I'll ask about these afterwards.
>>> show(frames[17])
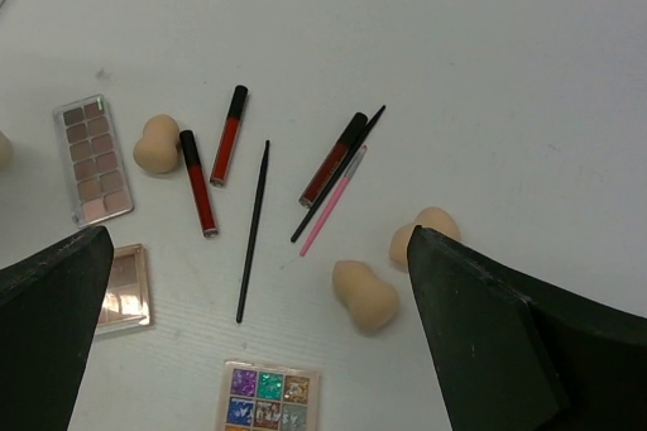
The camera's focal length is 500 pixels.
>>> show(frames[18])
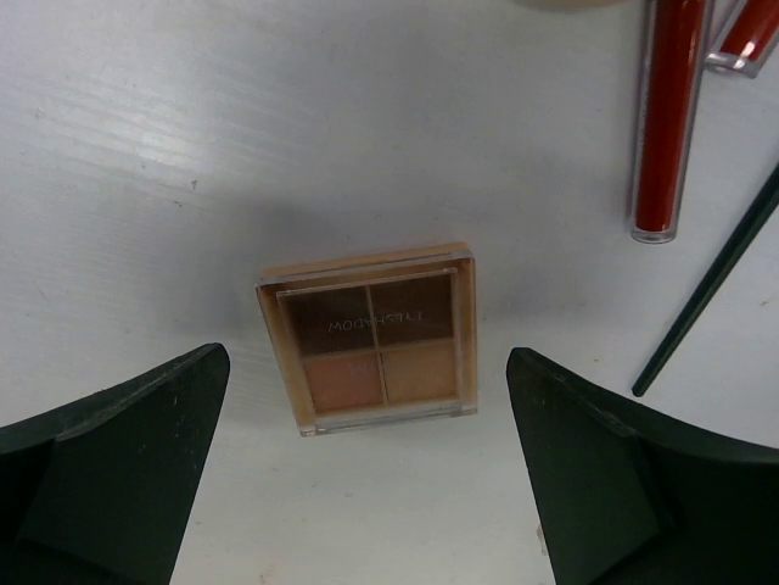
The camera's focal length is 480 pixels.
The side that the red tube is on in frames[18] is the right.
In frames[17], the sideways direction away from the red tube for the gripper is right.
